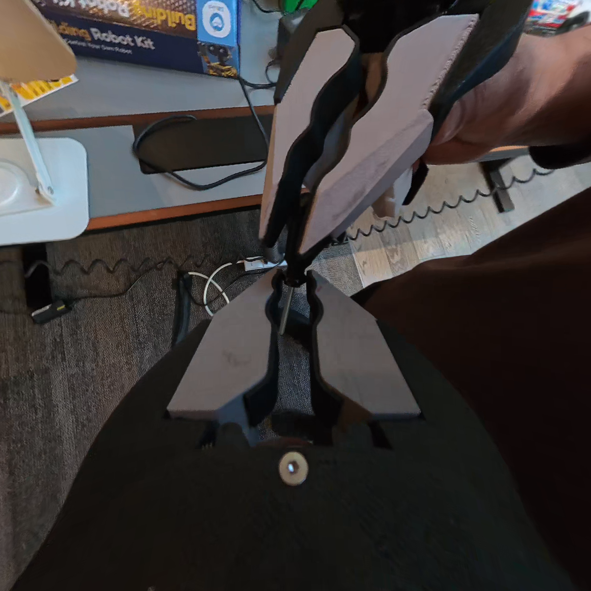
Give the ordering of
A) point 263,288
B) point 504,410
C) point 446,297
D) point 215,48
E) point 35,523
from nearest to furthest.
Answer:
point 263,288 < point 504,410 < point 446,297 < point 215,48 < point 35,523

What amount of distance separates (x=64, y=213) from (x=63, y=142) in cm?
11.9

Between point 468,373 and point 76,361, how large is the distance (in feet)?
3.917

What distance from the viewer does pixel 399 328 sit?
9.79 inches

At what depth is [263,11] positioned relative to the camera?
0.492 m

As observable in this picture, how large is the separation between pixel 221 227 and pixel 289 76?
41.93 inches

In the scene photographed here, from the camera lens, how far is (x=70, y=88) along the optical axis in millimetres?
409

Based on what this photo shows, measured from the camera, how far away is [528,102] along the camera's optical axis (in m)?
0.132

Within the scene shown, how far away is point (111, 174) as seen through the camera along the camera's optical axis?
1.289ft

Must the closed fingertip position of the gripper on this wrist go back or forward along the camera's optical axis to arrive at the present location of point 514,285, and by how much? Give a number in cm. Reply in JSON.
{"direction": "forward", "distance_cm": 2.5}

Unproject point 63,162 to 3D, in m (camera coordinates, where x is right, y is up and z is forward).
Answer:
(-0.356, 0.205, 0.380)

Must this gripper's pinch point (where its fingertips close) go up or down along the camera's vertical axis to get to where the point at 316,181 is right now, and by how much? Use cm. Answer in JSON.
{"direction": "up", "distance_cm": 2.6}

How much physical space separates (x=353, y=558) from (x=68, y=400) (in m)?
1.216

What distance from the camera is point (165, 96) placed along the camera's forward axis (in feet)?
1.426

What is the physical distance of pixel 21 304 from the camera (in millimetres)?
912

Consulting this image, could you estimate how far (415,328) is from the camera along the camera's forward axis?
0.235 m

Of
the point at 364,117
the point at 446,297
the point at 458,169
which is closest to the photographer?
the point at 364,117

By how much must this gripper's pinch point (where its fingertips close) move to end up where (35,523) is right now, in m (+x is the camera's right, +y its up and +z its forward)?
(-0.836, -0.748, 0.646)

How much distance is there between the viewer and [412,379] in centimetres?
7.2

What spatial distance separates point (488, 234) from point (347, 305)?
1.650 m

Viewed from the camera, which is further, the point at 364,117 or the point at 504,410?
the point at 504,410

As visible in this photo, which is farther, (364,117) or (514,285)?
(514,285)

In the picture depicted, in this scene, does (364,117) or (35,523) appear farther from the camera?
(35,523)

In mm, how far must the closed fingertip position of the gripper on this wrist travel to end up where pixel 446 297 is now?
155

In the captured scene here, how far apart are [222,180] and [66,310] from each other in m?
0.918

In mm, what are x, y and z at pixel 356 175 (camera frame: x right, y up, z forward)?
(21, 42, 87)

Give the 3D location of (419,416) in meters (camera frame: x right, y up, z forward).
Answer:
(0.032, -0.031, 0.063)
